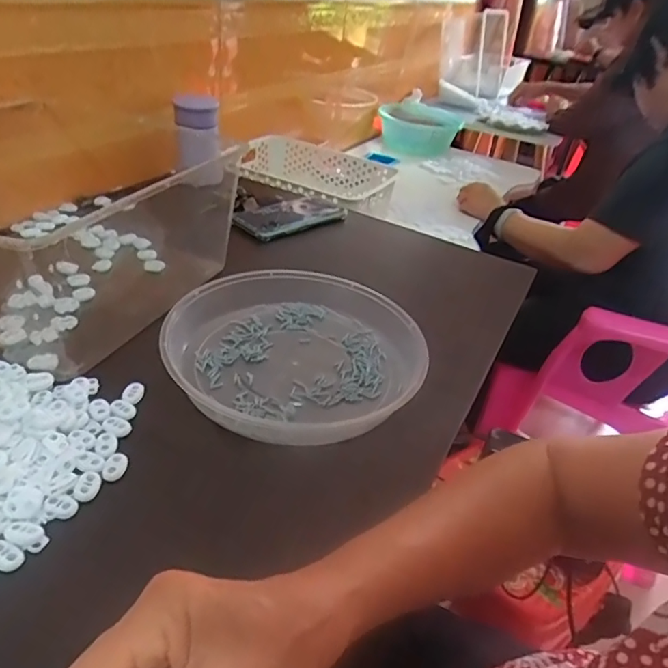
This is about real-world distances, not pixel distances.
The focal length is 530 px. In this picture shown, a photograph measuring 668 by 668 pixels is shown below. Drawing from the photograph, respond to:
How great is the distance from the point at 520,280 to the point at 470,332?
120mm

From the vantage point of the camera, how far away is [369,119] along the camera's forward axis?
1.820 metres

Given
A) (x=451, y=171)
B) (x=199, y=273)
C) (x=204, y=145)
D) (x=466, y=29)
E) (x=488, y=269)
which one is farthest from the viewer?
(x=466, y=29)

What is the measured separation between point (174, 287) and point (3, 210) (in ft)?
0.905

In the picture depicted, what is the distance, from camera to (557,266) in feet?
3.318

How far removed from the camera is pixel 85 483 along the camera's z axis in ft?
1.194

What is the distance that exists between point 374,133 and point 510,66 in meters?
1.062

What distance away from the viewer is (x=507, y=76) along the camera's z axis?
95.78 inches

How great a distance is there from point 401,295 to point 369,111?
1.165 metres

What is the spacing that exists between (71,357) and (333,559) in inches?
12.61

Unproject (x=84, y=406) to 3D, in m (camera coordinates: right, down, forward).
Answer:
(-0.200, 0.058, 0.424)

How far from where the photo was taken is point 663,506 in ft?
0.835

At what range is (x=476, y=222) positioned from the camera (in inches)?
46.01

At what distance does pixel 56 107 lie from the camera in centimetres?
67.8

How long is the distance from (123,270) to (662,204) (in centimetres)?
101.8

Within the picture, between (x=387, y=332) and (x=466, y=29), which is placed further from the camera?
(x=466, y=29)

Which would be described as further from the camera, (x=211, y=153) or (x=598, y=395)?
(x=598, y=395)

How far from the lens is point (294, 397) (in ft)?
1.523

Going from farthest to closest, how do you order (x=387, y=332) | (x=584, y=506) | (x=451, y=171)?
(x=451, y=171) > (x=387, y=332) > (x=584, y=506)

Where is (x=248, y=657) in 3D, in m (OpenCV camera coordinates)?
(-0.033, 0.124, 0.204)

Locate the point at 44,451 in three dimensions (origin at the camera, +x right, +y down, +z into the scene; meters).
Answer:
(-0.205, 0.083, 0.374)

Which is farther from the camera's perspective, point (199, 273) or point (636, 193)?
point (636, 193)

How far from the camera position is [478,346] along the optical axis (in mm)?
843
